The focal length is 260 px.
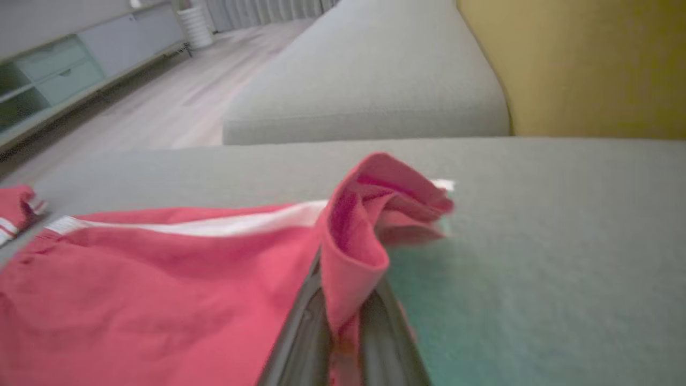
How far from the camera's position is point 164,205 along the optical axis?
0.894 feet

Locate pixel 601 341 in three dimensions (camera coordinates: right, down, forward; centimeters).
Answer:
(13.2, 6.5, 12.9)

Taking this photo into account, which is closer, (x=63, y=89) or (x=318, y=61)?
(x=318, y=61)

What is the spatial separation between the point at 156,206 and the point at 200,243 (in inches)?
5.60

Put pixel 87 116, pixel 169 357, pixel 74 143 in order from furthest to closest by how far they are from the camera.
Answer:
pixel 87 116, pixel 74 143, pixel 169 357

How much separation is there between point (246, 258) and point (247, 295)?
2.5 centimetres

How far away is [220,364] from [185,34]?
345.0cm

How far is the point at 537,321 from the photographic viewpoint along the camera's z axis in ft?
0.459

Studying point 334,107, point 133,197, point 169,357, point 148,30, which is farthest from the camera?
point 148,30

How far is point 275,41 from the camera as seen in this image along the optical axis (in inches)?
97.40

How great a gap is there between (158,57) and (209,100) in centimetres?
133.1

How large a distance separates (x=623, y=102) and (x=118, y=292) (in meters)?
0.541

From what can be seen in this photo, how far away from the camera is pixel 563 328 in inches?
5.34

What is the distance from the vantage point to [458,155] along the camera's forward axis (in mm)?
261

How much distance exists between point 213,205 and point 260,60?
2.266 metres

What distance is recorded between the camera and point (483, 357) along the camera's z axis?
0.133m

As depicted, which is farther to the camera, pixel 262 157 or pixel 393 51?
pixel 393 51

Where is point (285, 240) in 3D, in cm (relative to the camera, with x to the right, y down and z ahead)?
(-3.8, 1.7, 17.6)

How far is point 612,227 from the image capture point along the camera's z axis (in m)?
0.174

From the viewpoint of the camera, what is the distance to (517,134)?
43.8 cm

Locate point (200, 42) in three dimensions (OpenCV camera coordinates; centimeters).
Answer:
(-153.4, -186.5, 278.1)

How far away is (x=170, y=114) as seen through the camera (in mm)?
1564

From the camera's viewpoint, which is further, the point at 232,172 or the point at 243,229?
the point at 232,172
